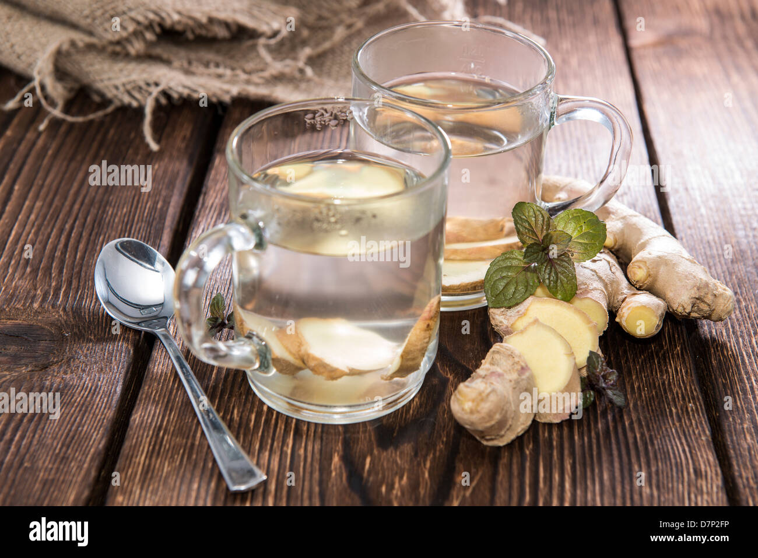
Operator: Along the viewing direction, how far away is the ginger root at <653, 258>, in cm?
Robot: I'd say 47.6 centimeters.
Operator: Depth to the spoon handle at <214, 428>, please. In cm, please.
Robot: About 42.2 centimeters from the camera.
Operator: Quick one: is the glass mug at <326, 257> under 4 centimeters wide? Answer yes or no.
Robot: No.
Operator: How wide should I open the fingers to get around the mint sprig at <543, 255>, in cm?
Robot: Best guess: 5.0 centimeters.
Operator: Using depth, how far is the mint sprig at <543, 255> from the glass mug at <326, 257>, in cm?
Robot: Straight line: 9.7 centimeters.
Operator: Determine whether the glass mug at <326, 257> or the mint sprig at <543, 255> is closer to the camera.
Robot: The glass mug, it seems.
